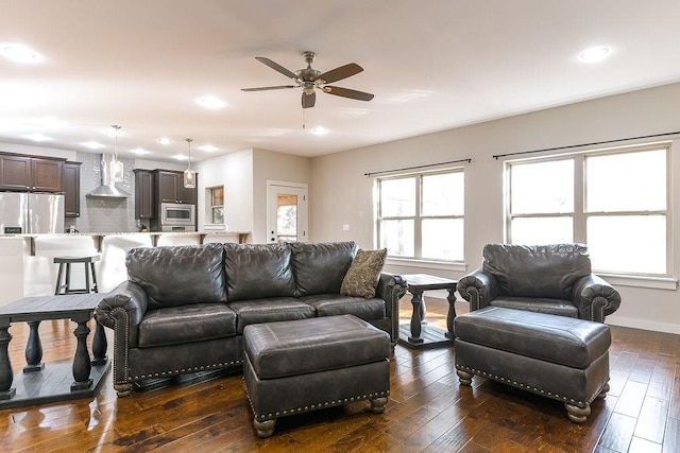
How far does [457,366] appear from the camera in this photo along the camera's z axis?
258cm

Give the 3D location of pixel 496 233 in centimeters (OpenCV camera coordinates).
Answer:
(218, 10, 505)

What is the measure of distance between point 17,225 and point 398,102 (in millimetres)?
6517

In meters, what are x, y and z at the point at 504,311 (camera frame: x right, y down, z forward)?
(1.19, 0.62, 2.64)

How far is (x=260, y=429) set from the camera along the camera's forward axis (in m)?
1.93

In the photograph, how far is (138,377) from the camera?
7.90ft

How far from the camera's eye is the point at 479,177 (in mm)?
5207

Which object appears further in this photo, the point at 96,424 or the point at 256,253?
the point at 256,253

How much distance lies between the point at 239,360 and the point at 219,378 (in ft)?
0.69

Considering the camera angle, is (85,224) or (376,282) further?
(85,224)

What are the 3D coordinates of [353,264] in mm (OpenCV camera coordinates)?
(128, 369, 3506)

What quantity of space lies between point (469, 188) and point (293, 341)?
411cm

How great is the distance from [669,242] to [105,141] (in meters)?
8.18

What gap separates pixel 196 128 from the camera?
552 cm

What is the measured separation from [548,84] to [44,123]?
6.59 meters

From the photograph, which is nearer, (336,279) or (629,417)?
(629,417)

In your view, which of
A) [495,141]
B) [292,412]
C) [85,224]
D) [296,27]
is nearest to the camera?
[292,412]

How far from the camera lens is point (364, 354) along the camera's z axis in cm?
211

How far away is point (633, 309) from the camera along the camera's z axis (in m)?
4.06

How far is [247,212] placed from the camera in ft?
22.9

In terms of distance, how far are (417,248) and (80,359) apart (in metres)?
4.81

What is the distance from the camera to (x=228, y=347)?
2.67 m

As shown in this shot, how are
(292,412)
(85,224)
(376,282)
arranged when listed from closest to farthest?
(292,412)
(376,282)
(85,224)
